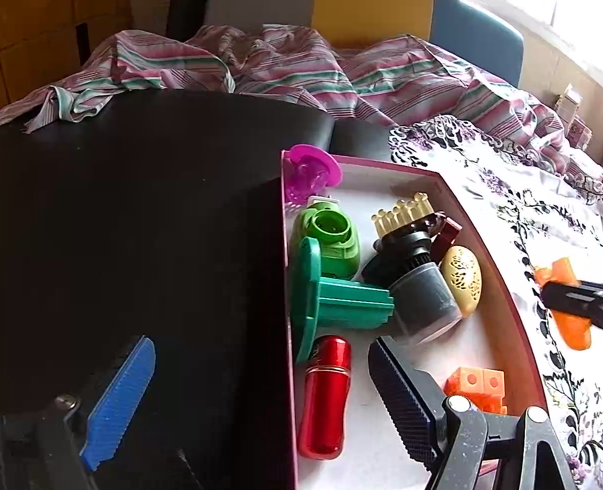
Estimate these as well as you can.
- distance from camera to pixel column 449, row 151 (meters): 0.46
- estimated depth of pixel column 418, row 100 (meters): 0.61
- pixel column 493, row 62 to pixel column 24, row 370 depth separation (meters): 0.62
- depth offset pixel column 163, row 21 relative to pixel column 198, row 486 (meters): 0.85
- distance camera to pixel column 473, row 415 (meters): 0.07
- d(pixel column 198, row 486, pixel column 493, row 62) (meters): 1.21
